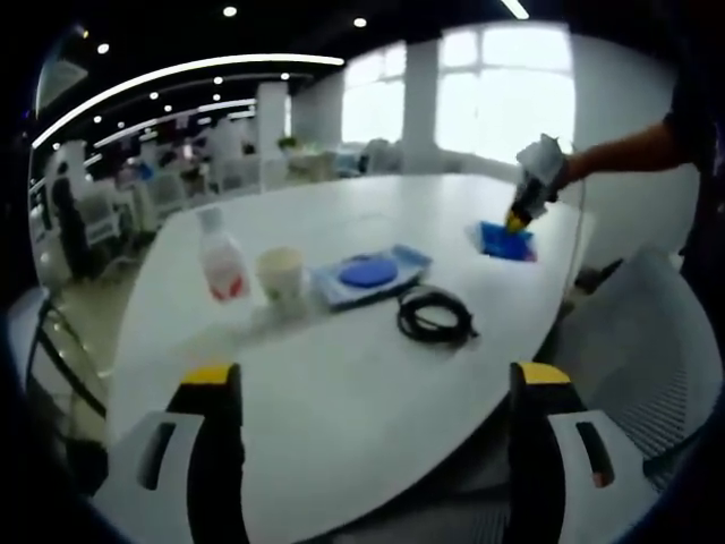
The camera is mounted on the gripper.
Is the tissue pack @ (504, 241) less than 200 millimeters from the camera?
No
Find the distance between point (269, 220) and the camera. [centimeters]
It's about 69.0 centimeters away.
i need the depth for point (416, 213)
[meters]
Depth: 0.778 meters.
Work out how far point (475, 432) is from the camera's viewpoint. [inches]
It's about 7.4 inches away.
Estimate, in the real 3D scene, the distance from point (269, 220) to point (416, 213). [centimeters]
It comes to 47.5 centimeters.
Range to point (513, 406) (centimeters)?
It's about 7.5 centimeters away.
